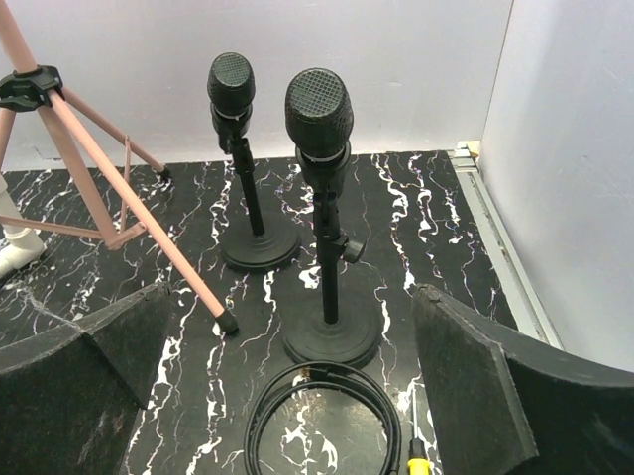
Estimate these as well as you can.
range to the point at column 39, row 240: 59.9 cm
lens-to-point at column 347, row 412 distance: 42.1 cm
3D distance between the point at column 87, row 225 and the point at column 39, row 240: 7.4 cm
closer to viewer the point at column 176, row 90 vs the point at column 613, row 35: The point at column 613, row 35
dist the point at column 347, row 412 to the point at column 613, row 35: 44.3 cm
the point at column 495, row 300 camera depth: 51.2 cm
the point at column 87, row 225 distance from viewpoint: 65.7 cm
